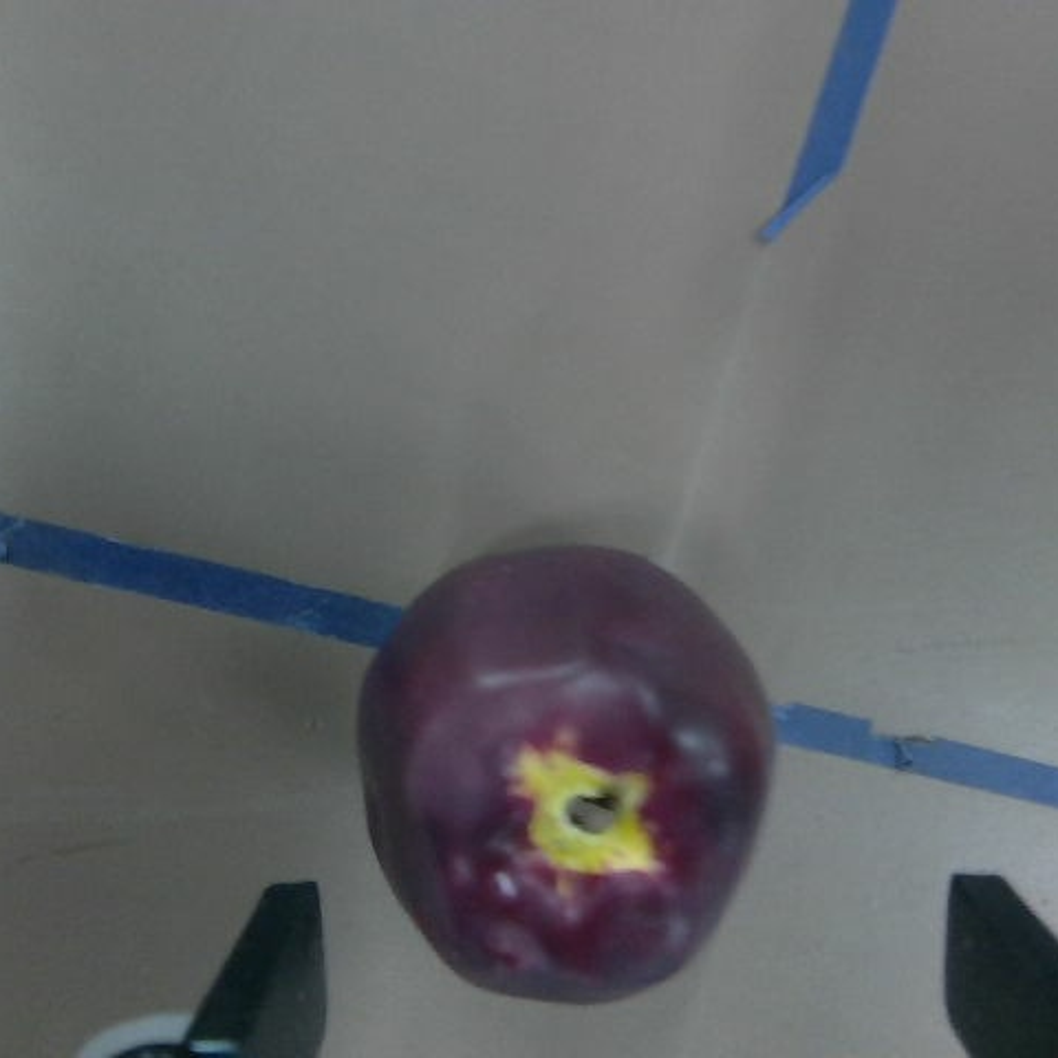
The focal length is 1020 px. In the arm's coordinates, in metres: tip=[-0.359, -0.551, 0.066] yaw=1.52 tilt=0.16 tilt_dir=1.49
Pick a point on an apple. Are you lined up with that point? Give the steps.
Apple: at (565, 726)
Going straight down, the gripper lands at: (627, 899)
Error right in the picture ≈ -0.009 m
Error up in the picture ≈ 0.029 m
Picture right, in the arm's axes = (cos(yaw), sin(yaw)) = (cos(1.52), sin(1.52)) = (0.051, 0.999)
Picture up, in the arm's axes = (-sin(yaw), cos(yaw)) = (-0.999, 0.051)
Move = error right × picture right + error up × picture up = -0.009 × (0.051, 0.999) + 0.029 × (-0.999, 0.051) = (-0.029, -0.008) m
Target = tip + move = (-0.359, -0.551) + (-0.029, -0.008) = (-0.388, -0.559) m
Distance to move = √((-0.029)² + (-0.008)²) = 0.030 m
Lined up (within 0.02 m)? 0.030 ≥ 0.02, so no
